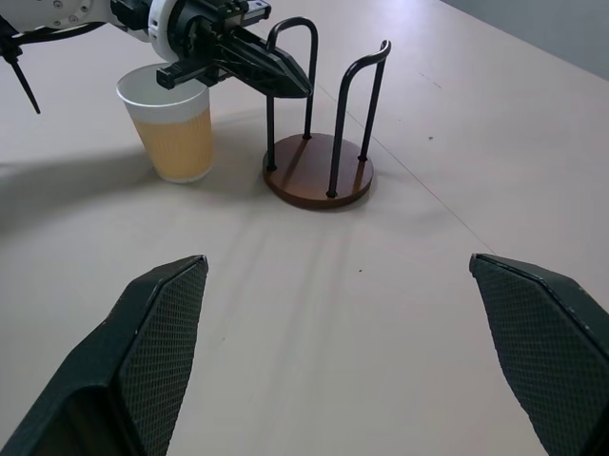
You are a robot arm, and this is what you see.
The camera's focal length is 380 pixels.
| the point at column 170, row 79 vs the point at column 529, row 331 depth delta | 17.3cm |
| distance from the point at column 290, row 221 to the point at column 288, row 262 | 4.2cm |
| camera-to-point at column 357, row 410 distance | 21.2cm |
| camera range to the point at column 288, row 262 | 28.1cm |
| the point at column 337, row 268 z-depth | 28.0cm |
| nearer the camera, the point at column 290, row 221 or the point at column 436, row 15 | The point at column 290, row 221 |
